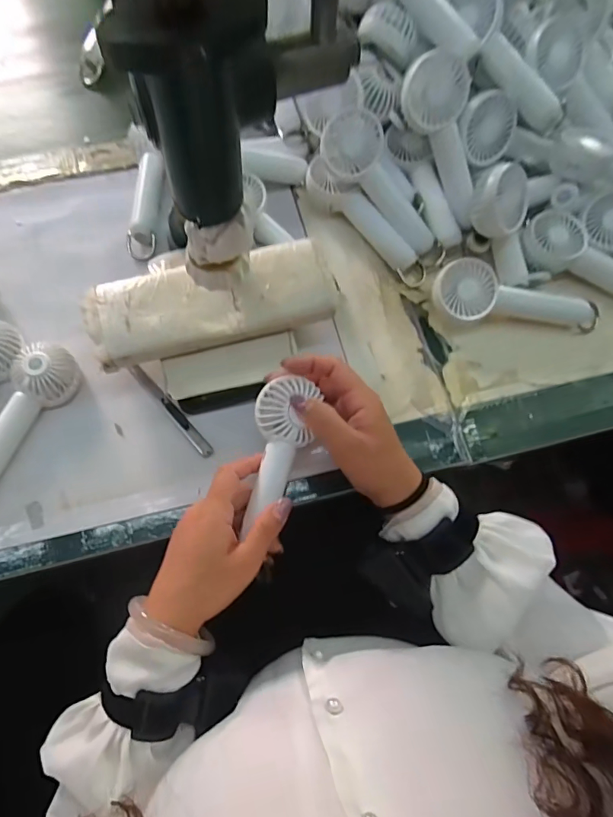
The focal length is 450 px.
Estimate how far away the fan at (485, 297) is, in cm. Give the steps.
Edge pixels: (431, 296), (596, 307)
Actual span ≈ 15.7 cm
Apparent span = √((596 − 431)² + (307 − 296)²) = 165 px
Distance from the camera = focal length × actual span / apparent span = 450 × 15.7 / 165 = 42.8 cm
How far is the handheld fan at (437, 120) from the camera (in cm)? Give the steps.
Edge pixels: (459, 57), (462, 228)
Actual span ≈ 16.2 cm
Apparent span = √((462 − 459)² + (228 − 57)²) = 171 px
Distance from the camera = focal length × actual span / apparent span = 450 × 16.2 / 171 = 42.6 cm
